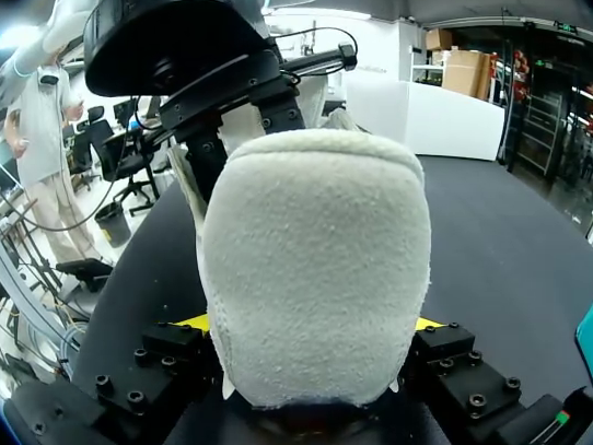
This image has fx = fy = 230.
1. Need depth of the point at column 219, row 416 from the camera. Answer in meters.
0.083
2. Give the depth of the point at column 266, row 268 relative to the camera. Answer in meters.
0.053
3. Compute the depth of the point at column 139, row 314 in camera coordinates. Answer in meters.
0.136
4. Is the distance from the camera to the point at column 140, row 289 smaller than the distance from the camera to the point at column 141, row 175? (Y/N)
Y
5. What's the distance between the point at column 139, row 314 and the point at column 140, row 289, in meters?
0.027
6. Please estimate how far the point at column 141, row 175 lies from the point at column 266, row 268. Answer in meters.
2.737
